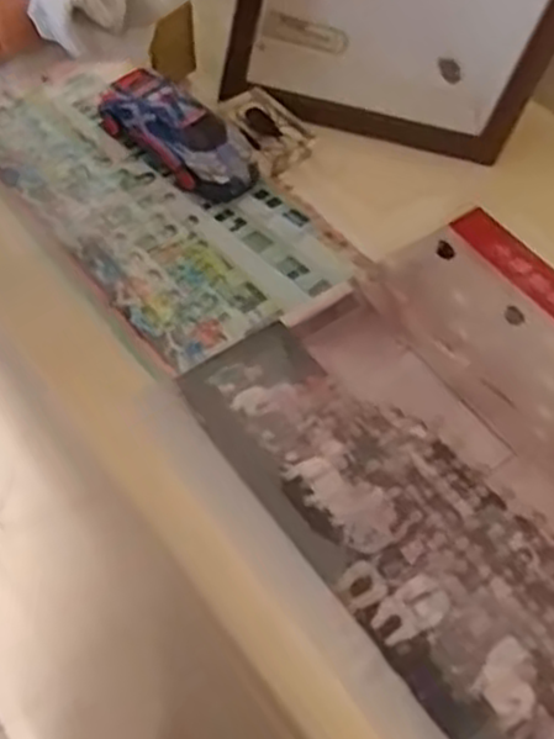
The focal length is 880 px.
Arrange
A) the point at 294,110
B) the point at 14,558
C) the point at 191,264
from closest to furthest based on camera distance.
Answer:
the point at 191,264
the point at 294,110
the point at 14,558

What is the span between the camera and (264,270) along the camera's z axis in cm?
39.0

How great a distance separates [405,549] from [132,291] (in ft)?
0.476

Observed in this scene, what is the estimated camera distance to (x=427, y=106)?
1.529ft

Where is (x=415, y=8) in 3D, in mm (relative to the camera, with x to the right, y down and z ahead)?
(67, -175, 421)

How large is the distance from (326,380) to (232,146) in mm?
122

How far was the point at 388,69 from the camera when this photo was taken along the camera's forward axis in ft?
1.489

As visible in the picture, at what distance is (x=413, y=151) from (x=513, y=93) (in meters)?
0.055

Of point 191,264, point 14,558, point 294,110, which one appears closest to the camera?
point 191,264

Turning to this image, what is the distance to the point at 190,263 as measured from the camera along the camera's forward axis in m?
0.383

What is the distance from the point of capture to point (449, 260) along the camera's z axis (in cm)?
41.6

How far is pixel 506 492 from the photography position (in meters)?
0.356

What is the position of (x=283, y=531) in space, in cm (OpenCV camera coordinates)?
(0.1, 5.6, 33.1)

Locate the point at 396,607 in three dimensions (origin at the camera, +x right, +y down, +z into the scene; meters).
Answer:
(0.038, 0.078, 0.322)

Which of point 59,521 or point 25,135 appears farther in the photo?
point 59,521

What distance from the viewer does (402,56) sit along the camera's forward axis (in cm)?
44.6

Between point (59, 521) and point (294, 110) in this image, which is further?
point (59, 521)

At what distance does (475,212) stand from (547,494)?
0.143 m

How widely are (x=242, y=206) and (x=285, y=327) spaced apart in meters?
0.069

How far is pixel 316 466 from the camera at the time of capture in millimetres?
344

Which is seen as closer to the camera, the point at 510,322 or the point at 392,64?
the point at 510,322

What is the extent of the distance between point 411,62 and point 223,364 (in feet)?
0.655

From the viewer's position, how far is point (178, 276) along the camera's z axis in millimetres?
379
